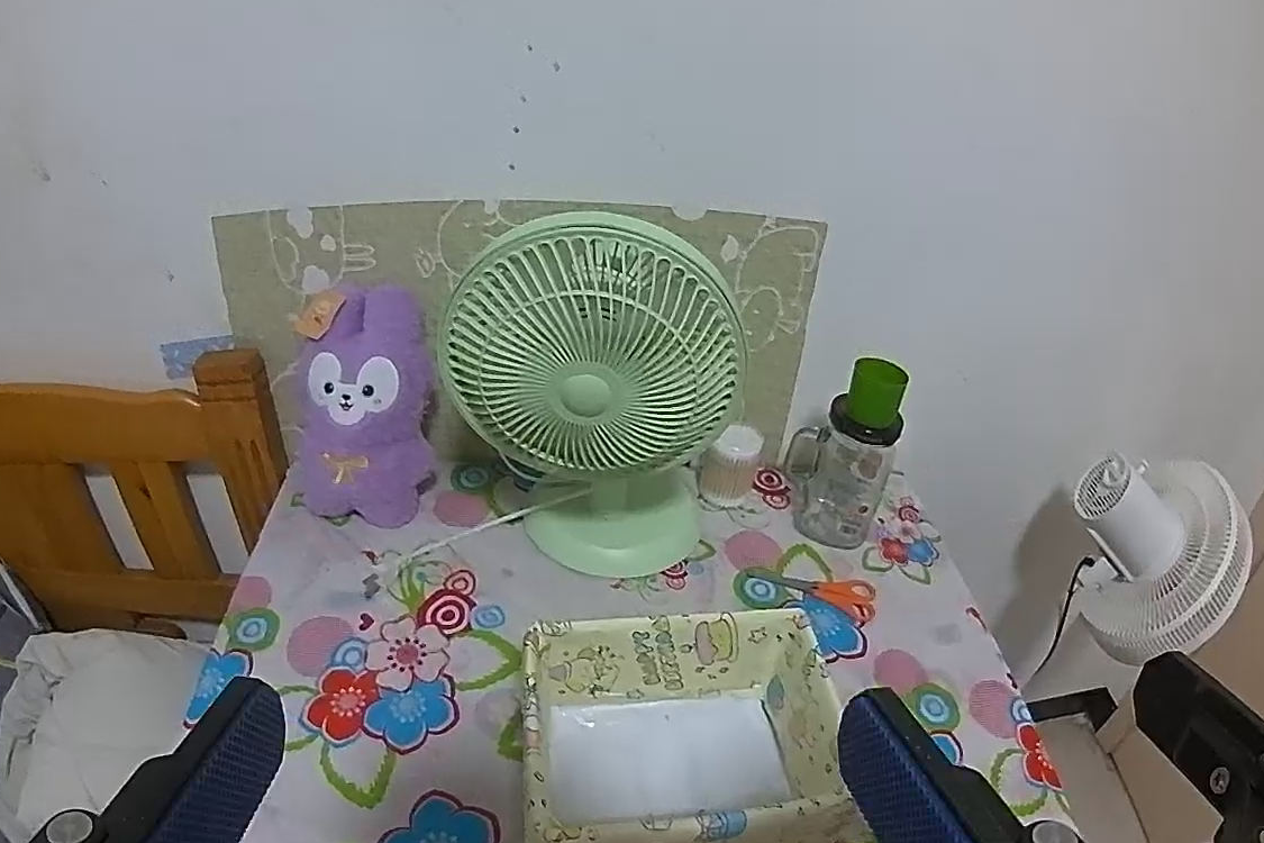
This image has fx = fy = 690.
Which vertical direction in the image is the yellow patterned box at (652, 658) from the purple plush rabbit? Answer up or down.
down

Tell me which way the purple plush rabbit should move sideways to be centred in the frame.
right

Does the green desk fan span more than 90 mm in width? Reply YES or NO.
YES

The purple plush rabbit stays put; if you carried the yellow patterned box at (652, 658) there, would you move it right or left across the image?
left

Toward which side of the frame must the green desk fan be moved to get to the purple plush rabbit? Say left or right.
left

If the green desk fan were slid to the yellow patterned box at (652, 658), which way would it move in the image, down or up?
down

